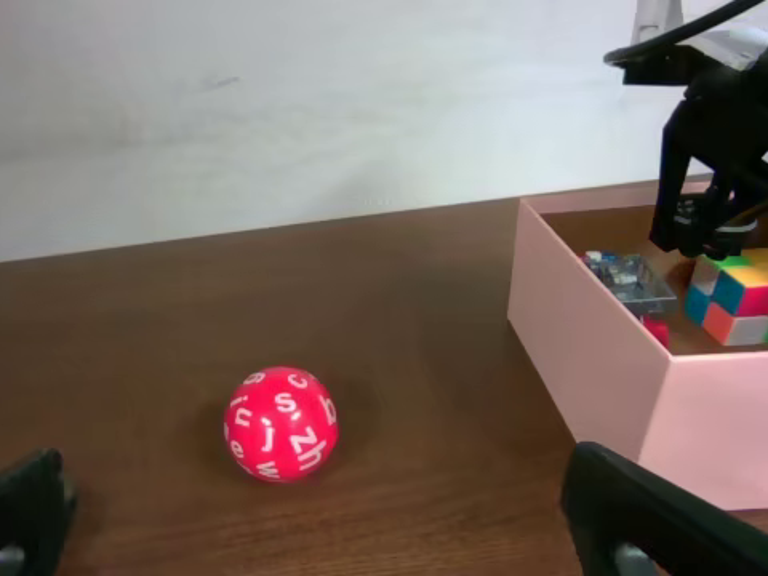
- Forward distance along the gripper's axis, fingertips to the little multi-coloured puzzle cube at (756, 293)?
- 0.235 meters
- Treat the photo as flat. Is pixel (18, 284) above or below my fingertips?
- Above
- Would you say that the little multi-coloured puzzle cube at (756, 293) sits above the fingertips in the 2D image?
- Yes
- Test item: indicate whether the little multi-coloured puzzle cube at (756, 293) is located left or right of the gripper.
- Right
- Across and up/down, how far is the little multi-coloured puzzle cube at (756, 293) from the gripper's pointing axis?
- Right 0.288 meters, then down 0.080 meters
